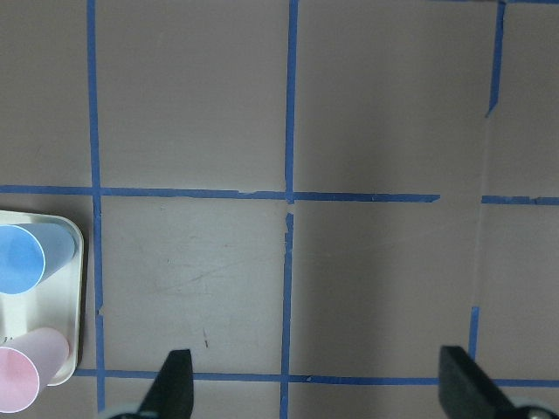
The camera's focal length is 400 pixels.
Getting the TCP in line with the cup at (31,358) takes 11.5 in to the left and 5.4 in down.
To be level with the cup at (31,358), the gripper must still advance 10.6 in.
